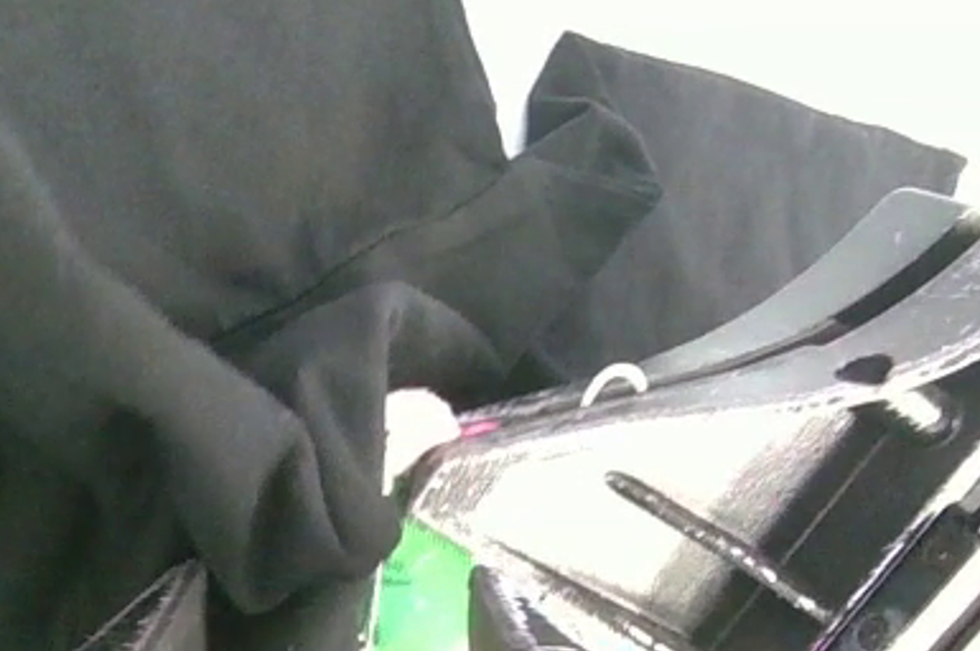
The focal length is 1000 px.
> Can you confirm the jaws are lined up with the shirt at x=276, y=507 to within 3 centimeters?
yep
